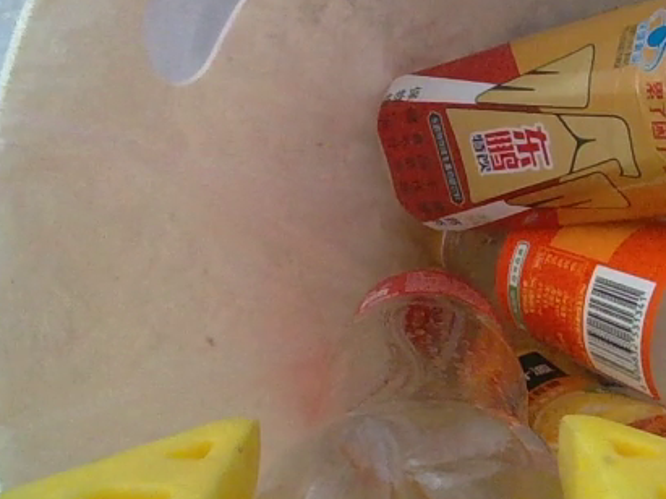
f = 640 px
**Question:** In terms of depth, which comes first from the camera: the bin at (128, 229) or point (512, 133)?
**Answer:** The bin at (128, 229) is in front.

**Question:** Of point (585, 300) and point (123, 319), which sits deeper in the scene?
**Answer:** Point (585, 300) is the more distant one.

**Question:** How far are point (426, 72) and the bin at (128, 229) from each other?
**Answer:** About 12.9 cm.

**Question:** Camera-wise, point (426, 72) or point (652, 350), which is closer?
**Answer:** It looks like point (652, 350) is nearer.

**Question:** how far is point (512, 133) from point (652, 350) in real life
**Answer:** About 7.8 cm apart.

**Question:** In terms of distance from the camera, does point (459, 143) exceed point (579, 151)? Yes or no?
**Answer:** yes

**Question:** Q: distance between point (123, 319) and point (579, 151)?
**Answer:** Looks like 13.4 cm.

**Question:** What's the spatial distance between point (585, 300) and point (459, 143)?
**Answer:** It's about 6.8 cm.

